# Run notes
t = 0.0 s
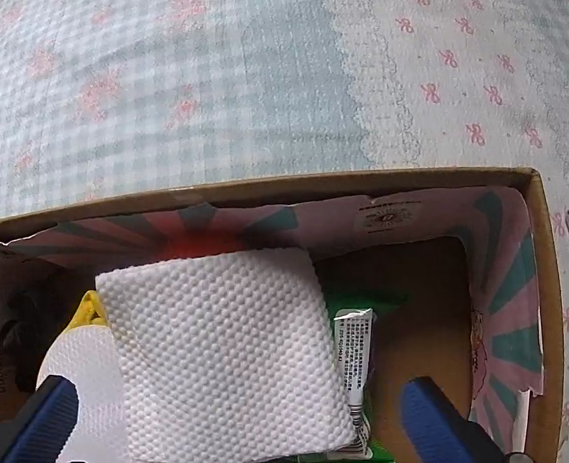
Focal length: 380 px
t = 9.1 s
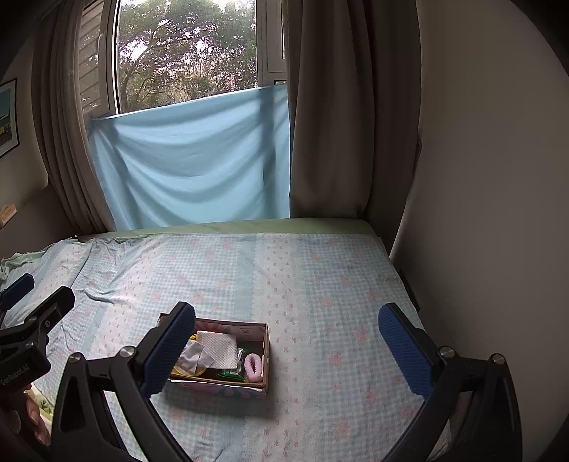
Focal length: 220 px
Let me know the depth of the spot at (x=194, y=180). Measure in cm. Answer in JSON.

{"result_cm": 112.3}

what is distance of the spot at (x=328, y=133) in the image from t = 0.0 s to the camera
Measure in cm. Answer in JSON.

{"result_cm": 24.5}

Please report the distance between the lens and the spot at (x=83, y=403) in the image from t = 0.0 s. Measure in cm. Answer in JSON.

{"result_cm": 16.2}

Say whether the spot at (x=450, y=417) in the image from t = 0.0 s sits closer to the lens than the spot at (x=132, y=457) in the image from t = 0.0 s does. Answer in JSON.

{"result": true}

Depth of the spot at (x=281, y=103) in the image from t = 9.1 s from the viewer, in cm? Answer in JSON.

{"result_cm": 90.8}

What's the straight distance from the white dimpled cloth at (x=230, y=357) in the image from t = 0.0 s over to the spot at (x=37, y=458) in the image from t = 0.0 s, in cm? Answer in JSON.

{"result_cm": 9.7}

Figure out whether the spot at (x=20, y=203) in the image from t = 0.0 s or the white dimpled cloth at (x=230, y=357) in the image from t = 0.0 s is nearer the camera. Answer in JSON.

{"result": "white dimpled cloth at (x=230, y=357) in the image from t = 0.0 s"}

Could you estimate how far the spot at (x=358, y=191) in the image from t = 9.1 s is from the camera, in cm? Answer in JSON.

{"result_cm": 93.8}

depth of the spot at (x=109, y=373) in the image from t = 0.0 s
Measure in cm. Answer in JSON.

{"result_cm": 16.4}

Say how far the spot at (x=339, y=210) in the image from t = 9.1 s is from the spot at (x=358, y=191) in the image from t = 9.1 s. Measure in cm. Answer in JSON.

{"result_cm": 13.3}

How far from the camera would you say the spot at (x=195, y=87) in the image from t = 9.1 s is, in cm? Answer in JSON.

{"result_cm": 83.2}

